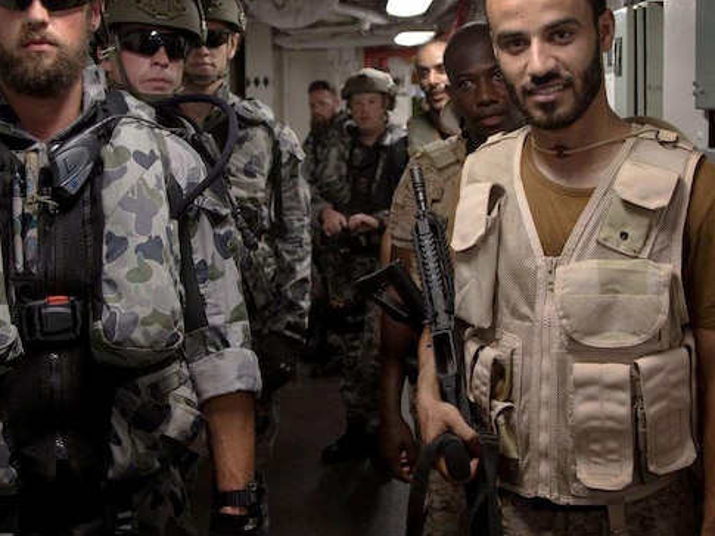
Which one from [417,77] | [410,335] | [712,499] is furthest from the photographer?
[417,77]

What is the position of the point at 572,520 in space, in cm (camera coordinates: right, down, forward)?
(42, 49, 167)

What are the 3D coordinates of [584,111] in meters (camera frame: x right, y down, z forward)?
(0.44, -0.30, 1.65)

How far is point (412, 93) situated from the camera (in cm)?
1216

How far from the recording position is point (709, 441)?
161cm

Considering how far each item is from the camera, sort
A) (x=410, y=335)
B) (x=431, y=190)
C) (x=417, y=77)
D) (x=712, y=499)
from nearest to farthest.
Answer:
1. (x=712, y=499)
2. (x=410, y=335)
3. (x=431, y=190)
4. (x=417, y=77)

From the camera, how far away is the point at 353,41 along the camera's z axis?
10624 millimetres

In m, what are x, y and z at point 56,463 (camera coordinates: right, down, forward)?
(-0.58, 0.38, 1.64)

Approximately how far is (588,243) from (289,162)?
6.02ft

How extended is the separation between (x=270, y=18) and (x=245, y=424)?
21.0 feet

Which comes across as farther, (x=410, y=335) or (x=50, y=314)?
(x=410, y=335)

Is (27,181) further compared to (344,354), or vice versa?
(344,354)

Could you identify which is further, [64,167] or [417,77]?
[417,77]

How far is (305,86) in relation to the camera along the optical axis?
38.0ft

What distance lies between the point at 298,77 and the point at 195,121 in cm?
883

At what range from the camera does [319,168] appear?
5.38 m

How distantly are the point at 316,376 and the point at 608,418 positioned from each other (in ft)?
14.1

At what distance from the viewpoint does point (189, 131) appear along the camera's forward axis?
250 centimetres

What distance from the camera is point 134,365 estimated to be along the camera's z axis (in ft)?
5.36

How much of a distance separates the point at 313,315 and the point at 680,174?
4.84 m

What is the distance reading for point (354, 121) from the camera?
5.26 m

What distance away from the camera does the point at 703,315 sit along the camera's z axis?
160 centimetres

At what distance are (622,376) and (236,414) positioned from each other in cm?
78
